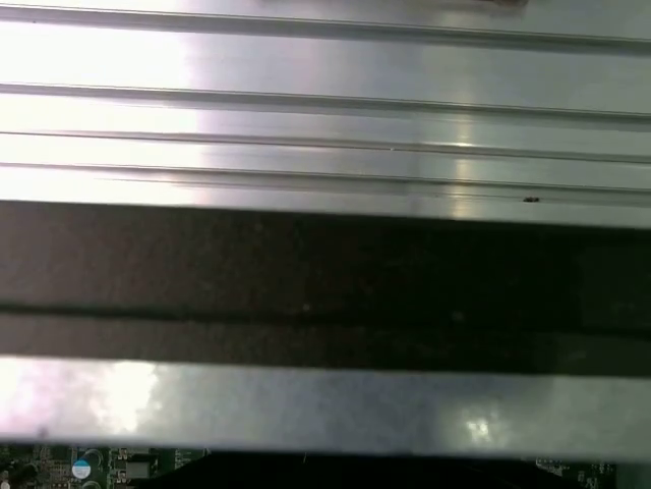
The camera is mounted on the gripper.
1. Camera-to-point x=167, y=193 range?
About 8.3 inches from the camera.
2. Compute the depth of point x=499, y=138 in camera coordinates.
That's 8.4 inches.
3. how far away is point x=126, y=165 from the camera in this shot
Point x=126, y=165 sits about 8.3 inches away.
4. So how far away from us is point x=428, y=26 in this picture?
Point x=428, y=26 sits about 8.2 inches away.
5. Range to point x=610, y=87?
Close to 8.4 inches.
